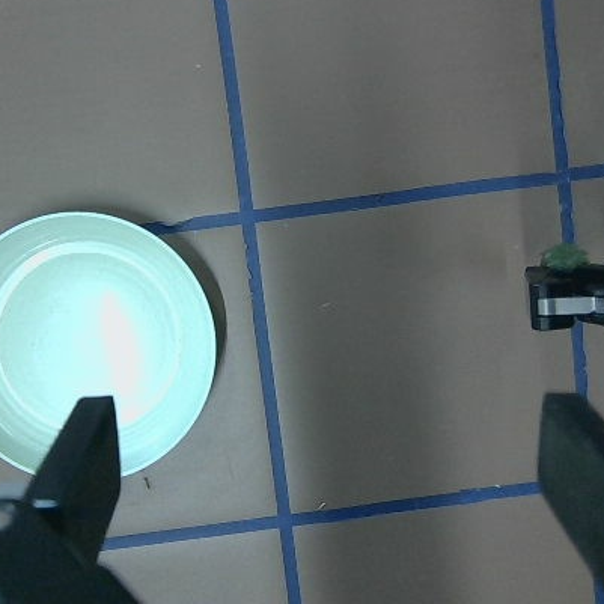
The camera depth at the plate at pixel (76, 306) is 0.52 m.
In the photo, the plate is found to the left of the gripper.
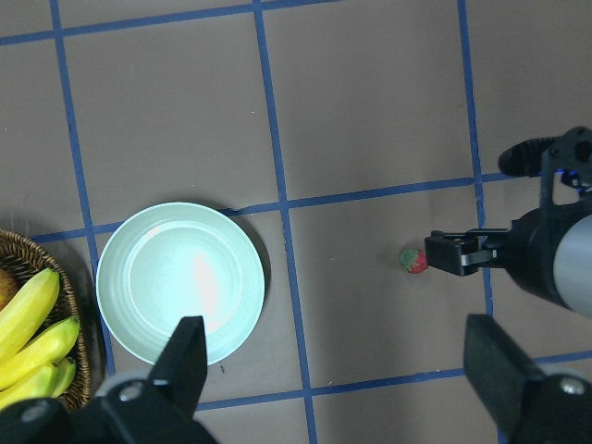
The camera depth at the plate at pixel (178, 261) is 0.52 m.
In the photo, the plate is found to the left of the gripper.
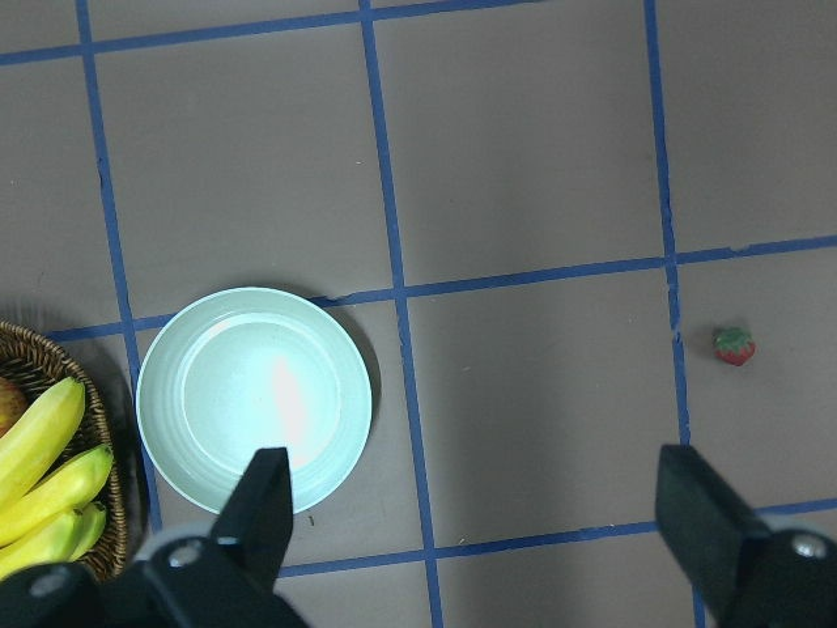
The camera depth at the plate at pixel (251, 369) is 0.53 m.
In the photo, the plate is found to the left of the gripper.
